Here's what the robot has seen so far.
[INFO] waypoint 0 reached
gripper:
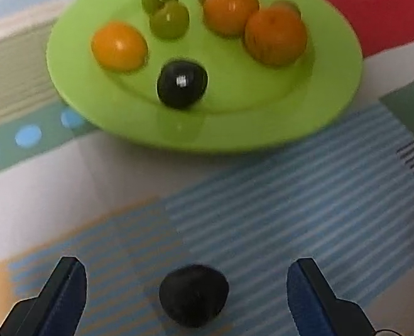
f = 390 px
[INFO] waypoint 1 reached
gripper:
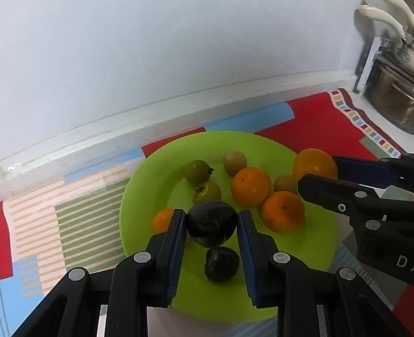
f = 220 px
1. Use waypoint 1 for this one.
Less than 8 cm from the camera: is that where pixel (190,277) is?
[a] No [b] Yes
[a] No
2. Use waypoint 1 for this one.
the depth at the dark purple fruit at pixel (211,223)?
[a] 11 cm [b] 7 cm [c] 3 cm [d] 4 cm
[a] 11 cm
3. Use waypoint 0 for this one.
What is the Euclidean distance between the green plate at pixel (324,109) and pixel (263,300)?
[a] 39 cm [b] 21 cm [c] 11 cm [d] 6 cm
[c] 11 cm
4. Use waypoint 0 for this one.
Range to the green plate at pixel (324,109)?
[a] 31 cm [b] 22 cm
[b] 22 cm
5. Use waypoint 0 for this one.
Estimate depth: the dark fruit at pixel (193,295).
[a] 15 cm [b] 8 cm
[a] 15 cm
